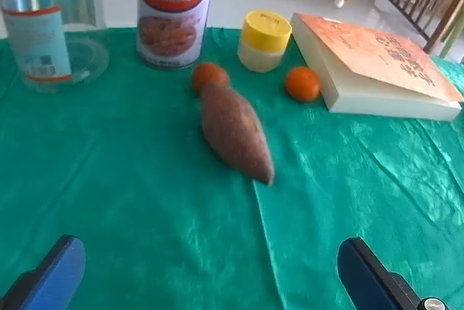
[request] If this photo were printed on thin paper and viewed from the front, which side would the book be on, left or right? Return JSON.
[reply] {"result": "right"}
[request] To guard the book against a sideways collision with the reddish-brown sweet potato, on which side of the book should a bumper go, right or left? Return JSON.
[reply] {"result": "left"}
